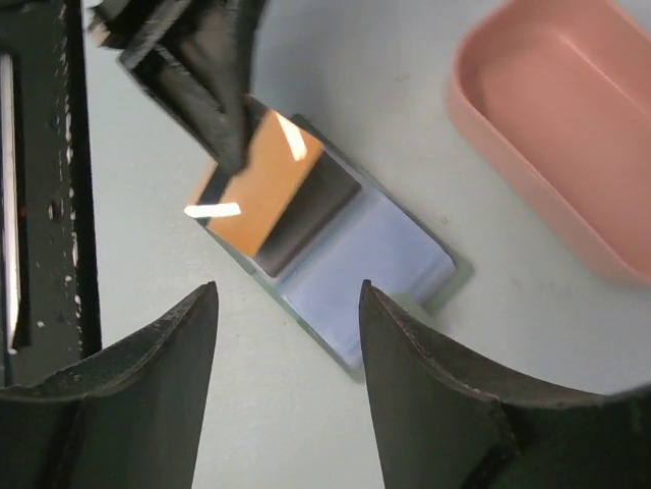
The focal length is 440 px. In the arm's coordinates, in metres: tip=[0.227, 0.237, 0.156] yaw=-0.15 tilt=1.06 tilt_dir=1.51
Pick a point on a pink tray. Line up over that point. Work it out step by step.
Pink tray: pixel (583, 111)
Where the gripper would land: (319, 304)
Offset right in the image ≈ 0.171 m
Offset up in the image ≈ 0.123 m
Image right, in the arm's axes = (cos(yaw), sin(yaw)) = (cos(-0.15), sin(-0.15)) = (0.989, -0.149)
Image up, in the arm's axes = (-sin(yaw), cos(yaw)) = (0.149, 0.989)
Move = offset right · image right + offset up · image up = 0.171 · (0.989, -0.149) + 0.123 · (0.149, 0.989) = (0.187, 0.096) m
New position = tip + move = (0.227, 0.237) + (0.187, 0.096) = (0.414, 0.333) m
Length of the move = √(0.187² + 0.096²) = 0.210 m
Lined up before moving (within 0.02 m)? 0.210 ≥ 0.02, so no
